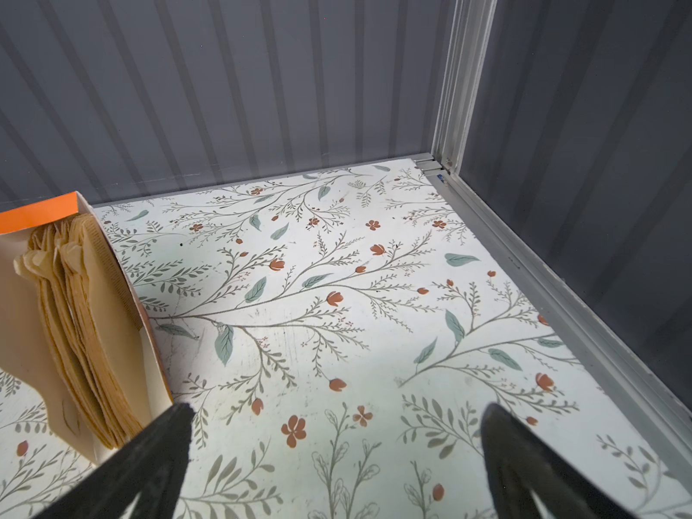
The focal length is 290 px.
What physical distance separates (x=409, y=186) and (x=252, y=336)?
0.269 m

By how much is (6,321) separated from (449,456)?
25.5cm

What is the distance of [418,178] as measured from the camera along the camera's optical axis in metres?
0.406

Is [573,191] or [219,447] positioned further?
[573,191]

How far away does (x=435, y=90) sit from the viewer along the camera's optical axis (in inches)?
17.22

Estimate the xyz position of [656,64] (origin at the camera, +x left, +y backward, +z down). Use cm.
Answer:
(-21.8, -20.9, -12.9)

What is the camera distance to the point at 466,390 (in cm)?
20.6

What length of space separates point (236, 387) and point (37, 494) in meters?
0.121

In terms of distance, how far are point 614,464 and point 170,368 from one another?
0.296m

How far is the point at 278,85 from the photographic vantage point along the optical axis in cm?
38.7

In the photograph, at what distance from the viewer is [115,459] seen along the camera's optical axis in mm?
69

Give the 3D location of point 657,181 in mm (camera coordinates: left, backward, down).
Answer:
(-230, -220, -54)

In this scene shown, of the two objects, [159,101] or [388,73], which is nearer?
[159,101]

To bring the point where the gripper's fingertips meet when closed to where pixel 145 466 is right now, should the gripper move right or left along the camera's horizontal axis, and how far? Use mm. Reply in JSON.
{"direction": "left", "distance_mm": 46}

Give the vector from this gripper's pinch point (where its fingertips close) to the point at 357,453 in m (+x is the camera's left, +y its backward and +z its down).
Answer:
(-0.011, -0.087, 0.064)

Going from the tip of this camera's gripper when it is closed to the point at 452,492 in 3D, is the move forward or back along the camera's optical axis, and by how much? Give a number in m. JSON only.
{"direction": "forward", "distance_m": 0.073}

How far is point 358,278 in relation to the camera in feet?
0.923

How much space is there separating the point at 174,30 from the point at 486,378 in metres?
0.458

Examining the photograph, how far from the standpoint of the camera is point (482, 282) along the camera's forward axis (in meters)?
0.272

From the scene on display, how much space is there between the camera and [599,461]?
17.7 centimetres

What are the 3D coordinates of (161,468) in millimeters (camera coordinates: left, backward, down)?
(50, -78, 53)

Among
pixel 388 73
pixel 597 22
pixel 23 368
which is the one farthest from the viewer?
pixel 388 73

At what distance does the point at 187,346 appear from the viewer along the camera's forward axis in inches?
9.26

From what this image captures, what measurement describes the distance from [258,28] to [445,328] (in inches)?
14.94

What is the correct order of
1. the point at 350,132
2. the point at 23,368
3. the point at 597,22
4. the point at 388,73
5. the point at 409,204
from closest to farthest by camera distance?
1. the point at 23,368
2. the point at 597,22
3. the point at 409,204
4. the point at 388,73
5. the point at 350,132

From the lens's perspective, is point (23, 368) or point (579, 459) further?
point (579, 459)

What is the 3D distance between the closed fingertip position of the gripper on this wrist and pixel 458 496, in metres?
0.123
